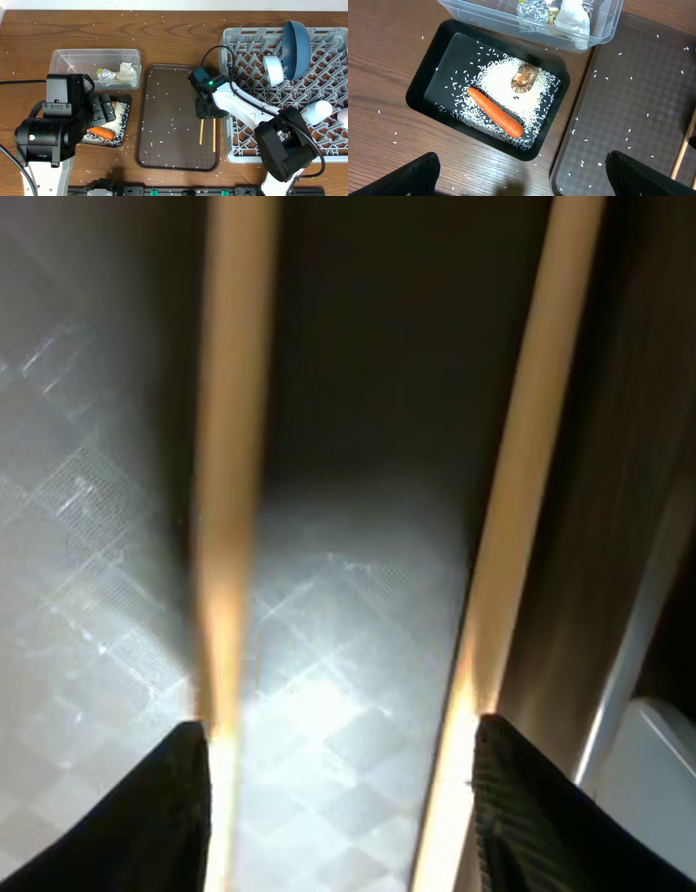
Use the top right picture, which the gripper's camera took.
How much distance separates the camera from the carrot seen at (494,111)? 13.5 in
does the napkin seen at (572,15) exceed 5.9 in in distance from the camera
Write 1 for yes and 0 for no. 1
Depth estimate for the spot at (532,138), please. 14.1 in
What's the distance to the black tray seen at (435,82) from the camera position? 14.4 in
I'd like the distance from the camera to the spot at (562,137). 14.2 in
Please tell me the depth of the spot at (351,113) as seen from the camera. 14.4 in
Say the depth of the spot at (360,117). 14.4 in
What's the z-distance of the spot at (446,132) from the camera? 14.2 in
